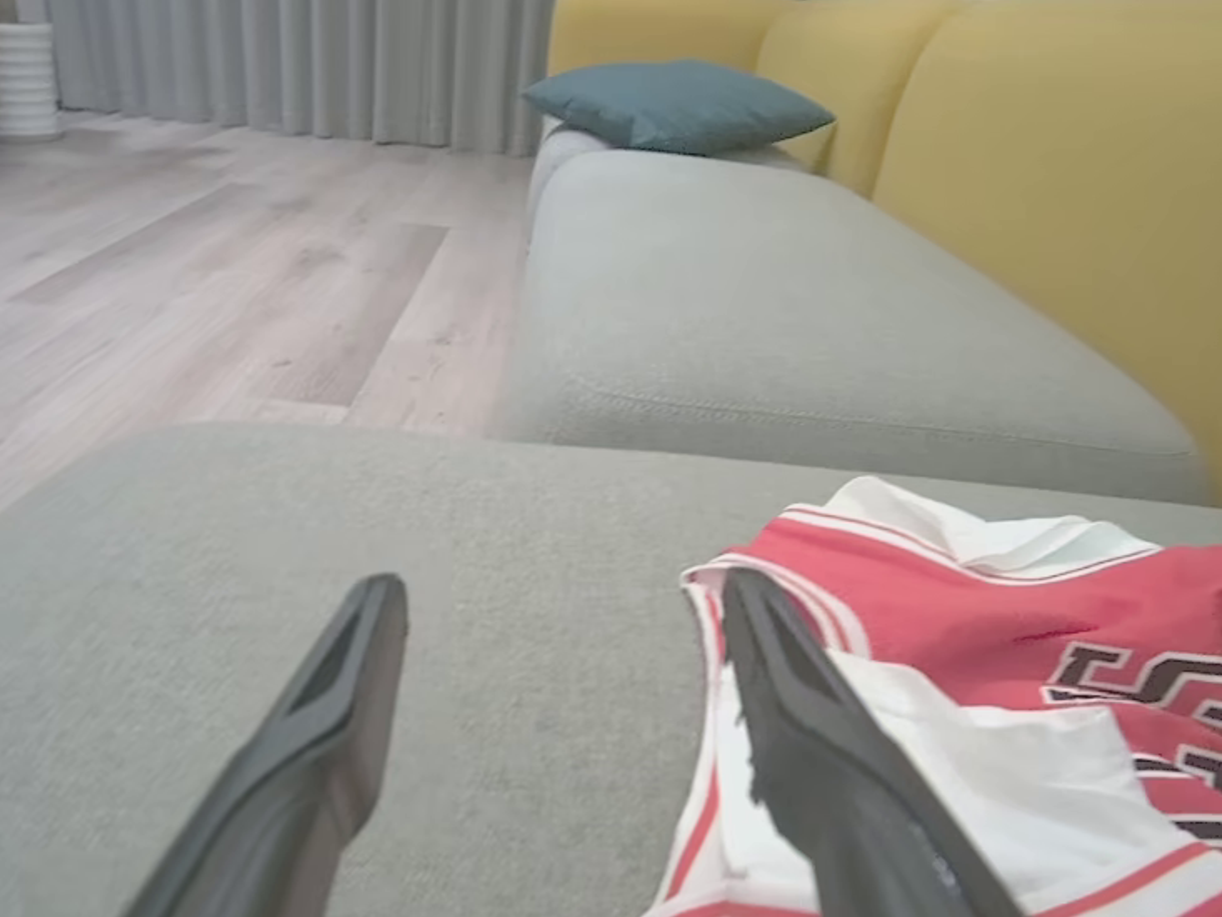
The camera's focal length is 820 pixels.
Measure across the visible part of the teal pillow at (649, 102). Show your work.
Actual span ≈ 64.2 cm
Endpoints: (526, 90), (831, 122)
Span in the image = √((831 − 526)² + (122 − 90)²) = 307 px
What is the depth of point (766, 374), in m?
0.617
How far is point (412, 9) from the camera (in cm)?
319.6
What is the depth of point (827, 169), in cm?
170.0
